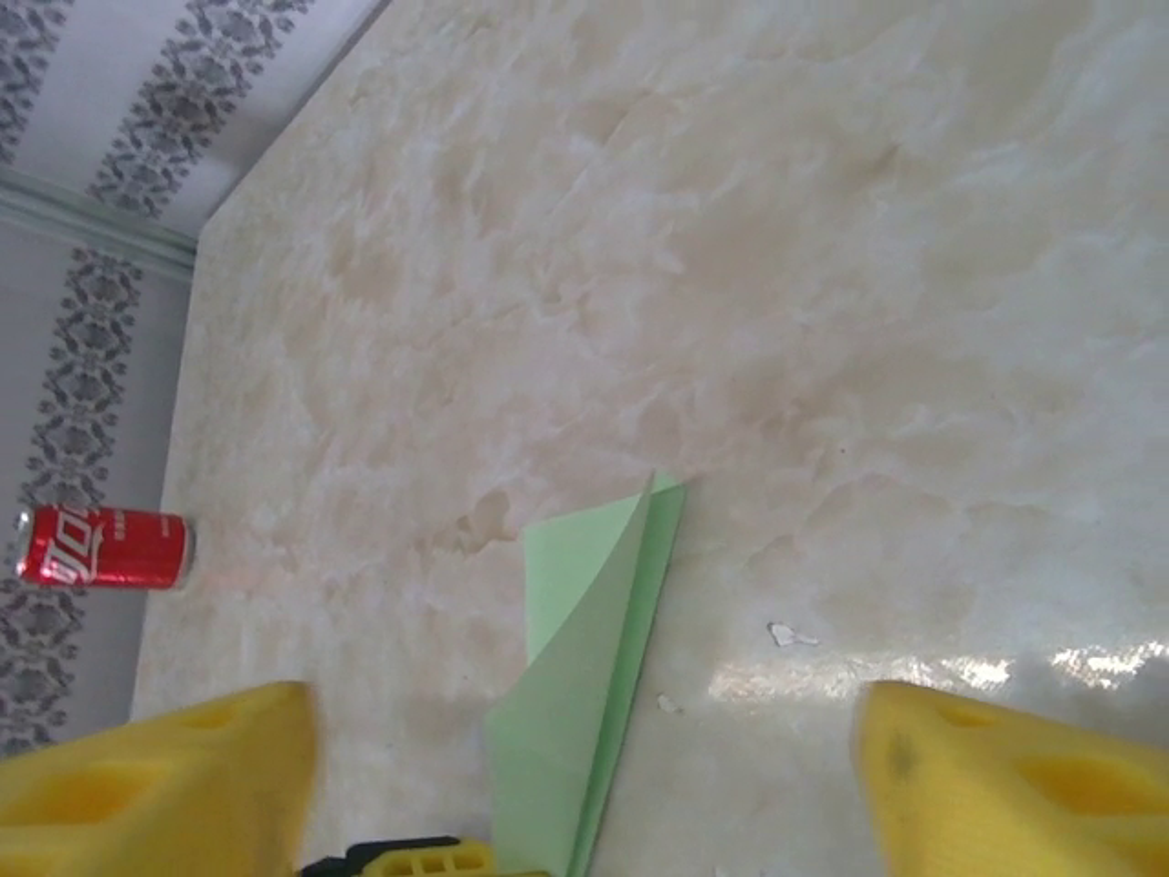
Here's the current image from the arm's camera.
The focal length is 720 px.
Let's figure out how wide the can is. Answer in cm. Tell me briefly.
Looks like 6.3 centimeters.
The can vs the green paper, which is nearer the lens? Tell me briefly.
Should be the green paper.
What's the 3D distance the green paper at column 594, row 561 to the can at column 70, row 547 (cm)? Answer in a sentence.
I'd say 48.2 centimeters.
